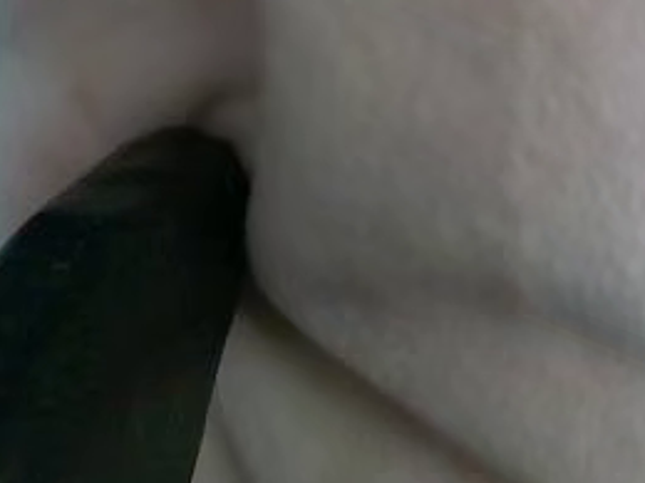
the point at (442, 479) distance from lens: 84 mm
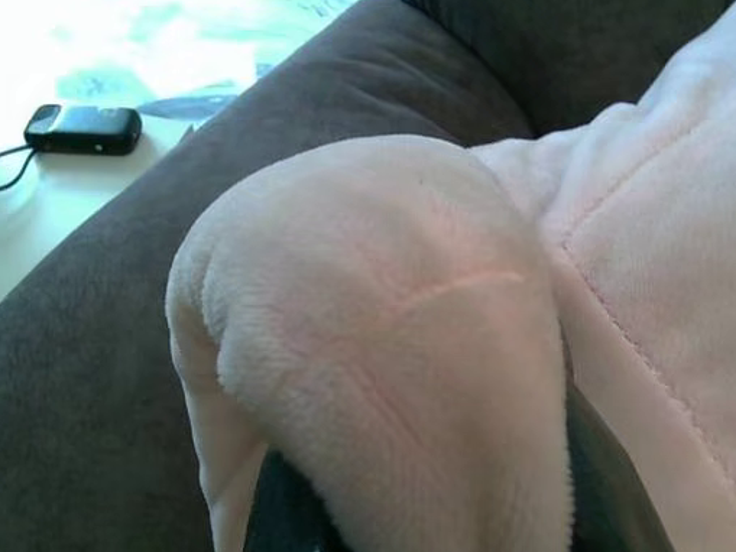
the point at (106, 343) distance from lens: 256 mm
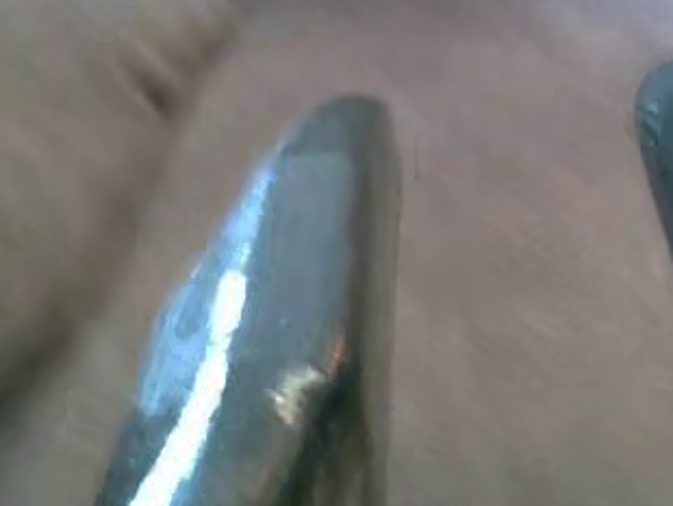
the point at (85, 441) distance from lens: 286 mm
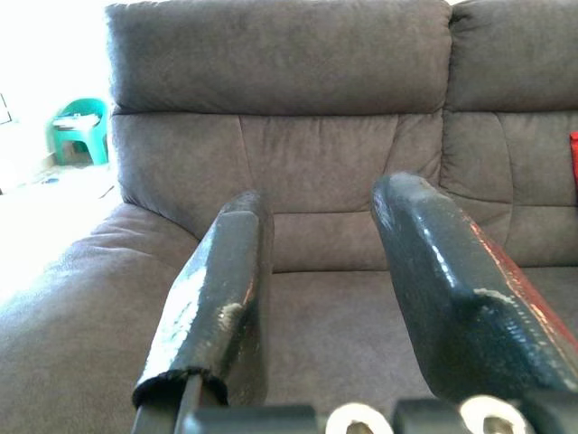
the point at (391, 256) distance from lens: 88 mm
